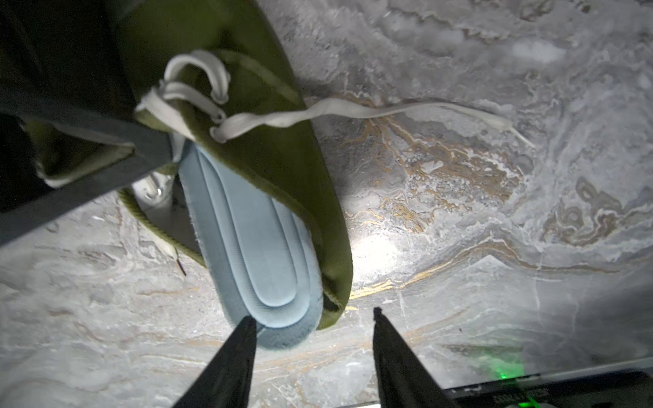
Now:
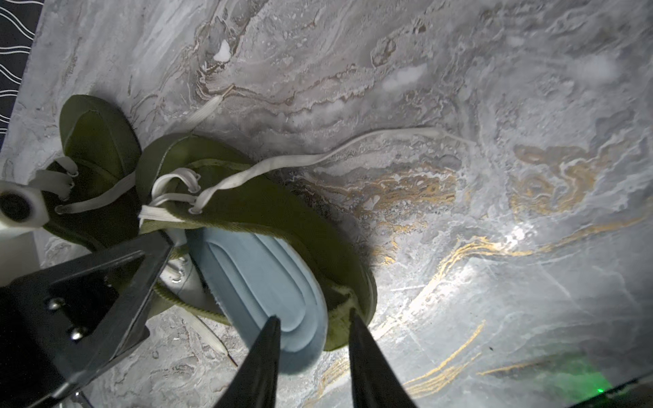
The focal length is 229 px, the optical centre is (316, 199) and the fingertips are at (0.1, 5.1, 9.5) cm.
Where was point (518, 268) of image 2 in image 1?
[517, 277]
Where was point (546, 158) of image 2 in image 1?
[594, 200]
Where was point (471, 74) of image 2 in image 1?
[593, 89]
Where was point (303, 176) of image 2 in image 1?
[372, 98]
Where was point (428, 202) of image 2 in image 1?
[483, 191]
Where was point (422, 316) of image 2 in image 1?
[419, 288]
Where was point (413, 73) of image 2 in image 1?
[549, 53]
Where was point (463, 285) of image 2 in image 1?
[469, 275]
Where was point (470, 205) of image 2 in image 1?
[516, 210]
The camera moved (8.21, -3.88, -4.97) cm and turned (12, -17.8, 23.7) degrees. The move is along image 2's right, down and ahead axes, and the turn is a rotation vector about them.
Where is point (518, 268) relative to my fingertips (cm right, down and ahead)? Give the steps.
Same point in image 1: (517, 277)
Lens distortion: small
Without the rotation = (517, 277) rotated by (-12, 17.8, -23.7) degrees = (767, 224)
Shift in x = 767 - 518 = 249 px
Pixels from centre = 767 - 316 = 451 px
Depth = (focal length * move right - pixels from centre * move ahead) / shift = (229 * 8.21 - 451 * (-4.97)) / 249 = (1880.09 - (-2241.47)) / 249 = 4121.56 / 249 = 16.6 cm
Right of the camera: about 14.7 cm
Down from the camera: about 4.7 cm
Offset = (right, down, depth) - fingertips = (14.7, 4.7, 16.6) - (0.1, 5.1, 9.5) = (14.6, -0.4, 7.1) cm
Between the fingers? no
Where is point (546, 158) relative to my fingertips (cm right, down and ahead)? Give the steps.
Same point in image 1: (594, 200)
Lens distortion: small
Without the rotation = (594, 200) rotated by (-12, 17.8, -23.7) degrees = (828, 61)
Shift in x = 828 - 546 = 282 px
Pixels from centre = 828 - 316 = 512 px
Depth = (focal length * move right - pixels from centre * move ahead) / shift = (229 * 8.21 - 512 * (-4.97)) / 282 = (1880.09 - (-2544.64)) / 282 = 4424.73 / 282 = 15.7 cm
Right of the camera: about 15.9 cm
Down from the camera: about -2.6 cm
Offset = (right, down, depth) - fingertips = (15.9, -2.6, 15.7) - (0.1, 5.1, 9.5) = (15.8, -7.7, 6.2) cm
Between the fingers? no
